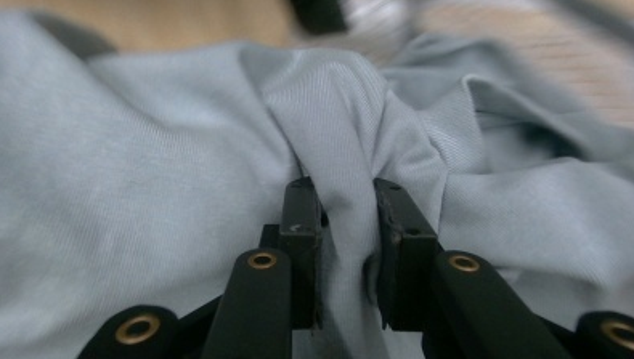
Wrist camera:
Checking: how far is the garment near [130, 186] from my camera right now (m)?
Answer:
0.111m
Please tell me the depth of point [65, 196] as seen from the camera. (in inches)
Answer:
4.3in
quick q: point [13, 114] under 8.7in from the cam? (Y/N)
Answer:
Y
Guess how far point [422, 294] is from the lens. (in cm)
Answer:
7.6cm
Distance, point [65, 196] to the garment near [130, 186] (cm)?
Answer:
2.1cm
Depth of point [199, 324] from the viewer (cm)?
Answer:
6.2cm
